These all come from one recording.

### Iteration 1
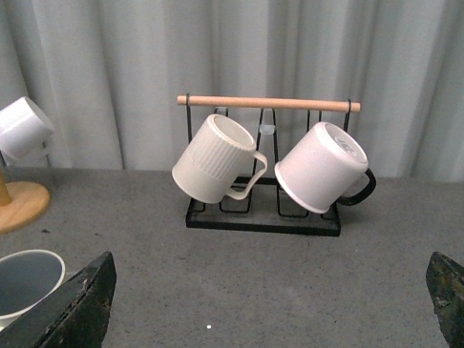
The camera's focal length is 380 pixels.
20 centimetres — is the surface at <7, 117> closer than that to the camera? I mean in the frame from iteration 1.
No

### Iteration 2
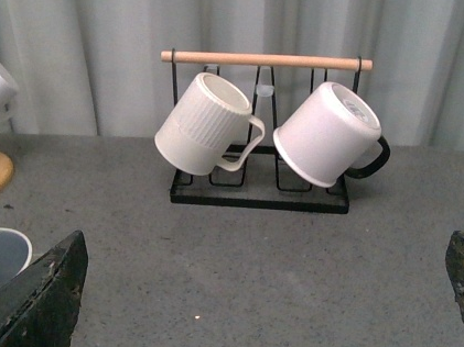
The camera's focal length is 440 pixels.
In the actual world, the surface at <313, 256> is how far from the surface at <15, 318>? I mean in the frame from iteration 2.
43.8 centimetres
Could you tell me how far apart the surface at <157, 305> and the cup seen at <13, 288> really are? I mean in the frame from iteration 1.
15.0 centimetres
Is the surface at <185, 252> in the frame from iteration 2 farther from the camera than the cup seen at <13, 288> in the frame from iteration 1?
Yes
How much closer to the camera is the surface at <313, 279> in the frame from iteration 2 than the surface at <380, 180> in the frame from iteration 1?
21.7 centimetres
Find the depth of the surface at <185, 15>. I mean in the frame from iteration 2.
59.0 centimetres
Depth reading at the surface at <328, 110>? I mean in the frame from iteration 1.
50.9 centimetres
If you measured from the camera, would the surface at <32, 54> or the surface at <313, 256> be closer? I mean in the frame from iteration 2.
The surface at <313, 256>
